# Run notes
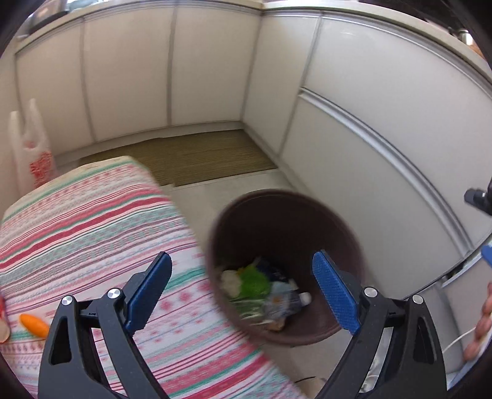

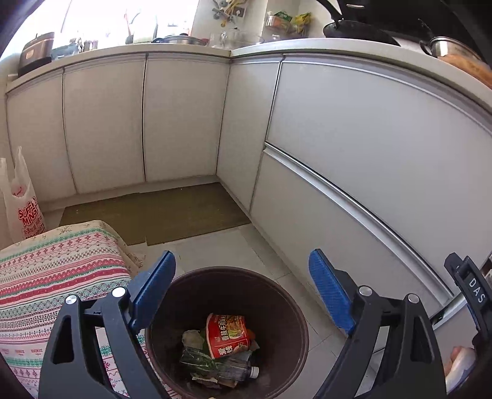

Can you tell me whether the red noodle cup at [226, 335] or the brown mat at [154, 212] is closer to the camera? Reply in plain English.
Of the red noodle cup at [226, 335] and the brown mat at [154, 212], nearest the camera position is the red noodle cup.
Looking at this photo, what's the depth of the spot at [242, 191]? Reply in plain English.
The spot at [242, 191] appears at a camera distance of 85.7 cm.
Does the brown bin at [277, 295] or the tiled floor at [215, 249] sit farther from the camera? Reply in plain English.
Of the brown bin at [277, 295] and the tiled floor at [215, 249], the more distant from the viewpoint is the tiled floor.
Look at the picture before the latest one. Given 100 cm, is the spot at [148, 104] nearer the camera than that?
Yes.
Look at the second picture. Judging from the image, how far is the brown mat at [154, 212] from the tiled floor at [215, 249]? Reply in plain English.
As the crow flies, the brown mat at [154, 212] to the tiled floor at [215, 249] is 37.0 cm.
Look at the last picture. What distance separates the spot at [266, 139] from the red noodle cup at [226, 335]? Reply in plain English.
A string stretched from the spot at [266, 139] to the red noodle cup at [226, 335] would measure 60.7 cm.
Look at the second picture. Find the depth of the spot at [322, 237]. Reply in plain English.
The camera is separated from the spot at [322, 237] by 49.5 cm.
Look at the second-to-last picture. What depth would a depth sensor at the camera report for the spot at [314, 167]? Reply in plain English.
The distance from the camera to the spot at [314, 167] comes out to 63.5 cm.
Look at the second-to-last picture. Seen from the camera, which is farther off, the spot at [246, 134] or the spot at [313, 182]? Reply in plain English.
Seen from the camera, of the spot at [246, 134] and the spot at [313, 182] the further one is the spot at [246, 134].
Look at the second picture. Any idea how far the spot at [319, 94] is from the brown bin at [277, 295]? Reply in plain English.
Taking depth into account, the spot at [319, 94] and the brown bin at [277, 295] are 48.4 cm apart.
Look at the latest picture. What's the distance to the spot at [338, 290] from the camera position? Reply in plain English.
Judging by eye, the spot at [338, 290] is 7.3 cm from the camera.
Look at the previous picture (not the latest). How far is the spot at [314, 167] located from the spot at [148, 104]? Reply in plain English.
Going straight from the spot at [314, 167] to the spot at [148, 104] covers 78.2 cm.
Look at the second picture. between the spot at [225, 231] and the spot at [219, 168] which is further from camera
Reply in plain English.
Between the spot at [219, 168] and the spot at [225, 231], the one that lies farther from the camera is the spot at [219, 168].
